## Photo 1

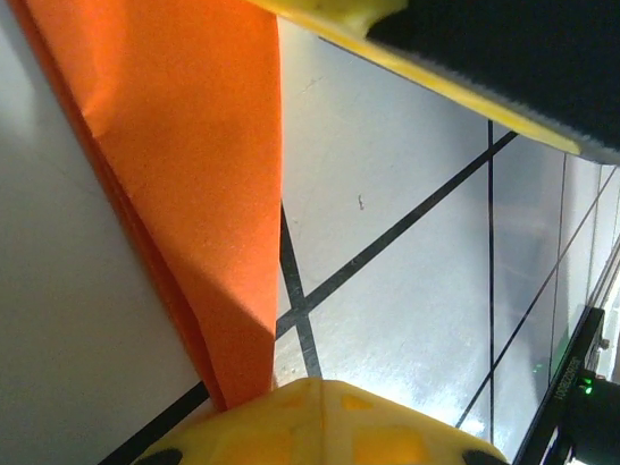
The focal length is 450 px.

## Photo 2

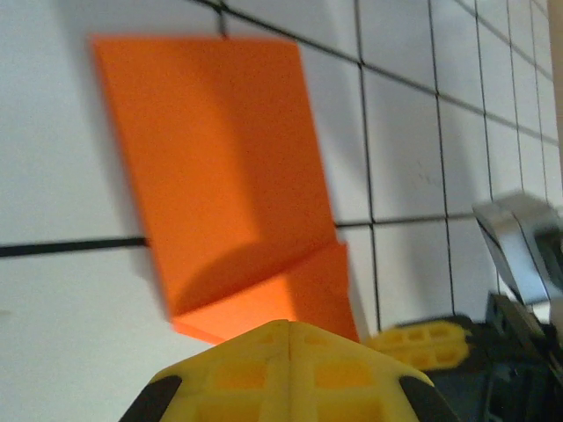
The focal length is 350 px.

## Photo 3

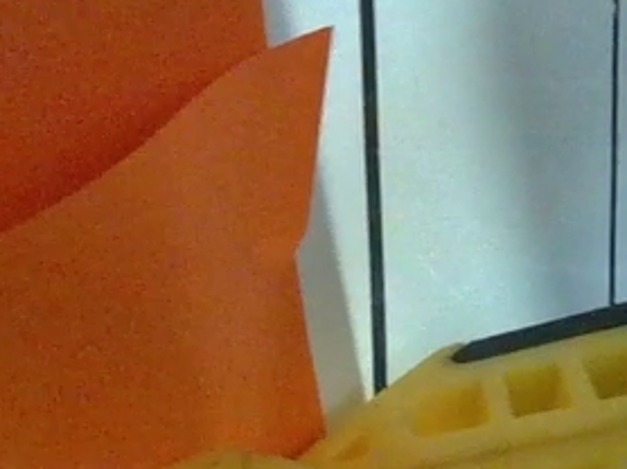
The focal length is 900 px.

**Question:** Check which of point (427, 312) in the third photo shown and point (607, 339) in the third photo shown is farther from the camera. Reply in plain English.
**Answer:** Of the two, point (427, 312) in the third photo shown and point (607, 339) in the third photo shown, the farther is point (427, 312) in the third photo shown.

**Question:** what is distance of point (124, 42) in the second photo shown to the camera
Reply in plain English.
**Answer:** The range from the camera to point (124, 42) in the second photo shown is 12.4 centimeters.

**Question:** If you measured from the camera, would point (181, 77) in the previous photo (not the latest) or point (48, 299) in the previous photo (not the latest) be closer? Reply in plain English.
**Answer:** Comparing point (181, 77) in the previous photo (not the latest) with point (48, 299) in the previous photo (not the latest), the nearer to the camera is point (48, 299) in the previous photo (not the latest).

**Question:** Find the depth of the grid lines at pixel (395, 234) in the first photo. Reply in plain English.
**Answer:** The grid lines at pixel (395, 234) in the first photo has a depth from the camera of 11.5 centimeters.

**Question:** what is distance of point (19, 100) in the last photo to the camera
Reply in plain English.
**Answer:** Point (19, 100) in the last photo appears at a camera distance of 8.5 centimeters.

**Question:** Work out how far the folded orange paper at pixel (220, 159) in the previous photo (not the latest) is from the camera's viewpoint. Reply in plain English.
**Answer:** The camera is separated from the folded orange paper at pixel (220, 159) in the previous photo (not the latest) by 14.6 centimeters.

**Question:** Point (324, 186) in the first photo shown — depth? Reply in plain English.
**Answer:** From the lens, point (324, 186) in the first photo shown is about 9.1 centimeters away.

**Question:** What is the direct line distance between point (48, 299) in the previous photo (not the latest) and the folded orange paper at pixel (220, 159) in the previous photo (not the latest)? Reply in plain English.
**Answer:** The folded orange paper at pixel (220, 159) in the previous photo (not the latest) lies at a distance from point (48, 299) in the previous photo (not the latest) of about 7.9 centimeters.

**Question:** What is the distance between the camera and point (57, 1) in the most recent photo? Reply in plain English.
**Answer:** Point (57, 1) in the most recent photo appears at a camera distance of 8.6 centimeters.

